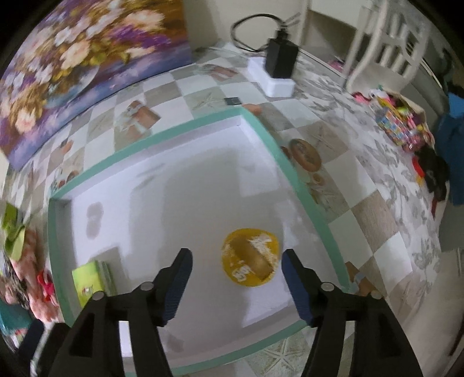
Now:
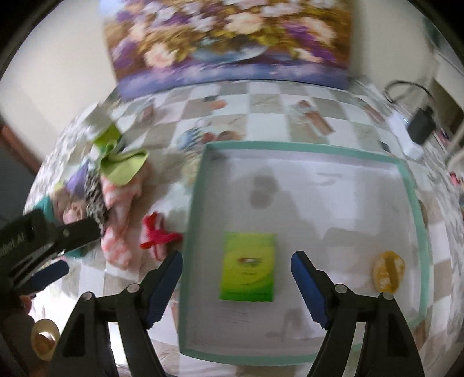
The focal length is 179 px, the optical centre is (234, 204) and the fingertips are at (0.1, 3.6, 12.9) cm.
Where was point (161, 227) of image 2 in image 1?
[48, 280]
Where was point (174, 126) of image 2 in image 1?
[44, 184]
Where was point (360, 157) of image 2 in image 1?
[179, 133]
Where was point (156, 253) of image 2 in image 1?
[54, 302]
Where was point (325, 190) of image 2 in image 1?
[146, 191]
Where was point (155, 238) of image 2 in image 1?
[47, 291]
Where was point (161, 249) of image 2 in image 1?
[54, 298]
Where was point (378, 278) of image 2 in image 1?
[230, 271]
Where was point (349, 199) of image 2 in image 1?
[172, 187]
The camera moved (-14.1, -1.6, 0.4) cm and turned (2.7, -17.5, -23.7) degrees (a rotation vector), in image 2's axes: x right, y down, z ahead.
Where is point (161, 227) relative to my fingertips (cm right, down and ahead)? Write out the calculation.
In image 1: (48, 280)
Lens distortion: too large to triangulate
Estimated depth ≈ 18.4 cm
Right of the camera ≈ -8.1 cm
Down from the camera ≈ 2.5 cm
From the fingertips = (right, down, depth) − fingertips = (-8.1, 2.5, 18.4) − (0.1, 3.6, 12.9) = (-8.2, -1.1, 5.5) cm
Would the fingertips close on that exact spot? no
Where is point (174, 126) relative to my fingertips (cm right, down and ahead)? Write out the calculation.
In image 1: (44, 184)
Lens distortion: too large to triangulate
Estimated depth ≈ 27.9 cm
Right of the camera ≈ -10.7 cm
Down from the camera ≈ -13.7 cm
From the fingertips = (right, down, depth) − fingertips = (-10.7, -13.7, 27.9) − (0.1, 3.6, 12.9) = (-10.8, -17.3, 15.0) cm
Would the fingertips close on that exact spot? no
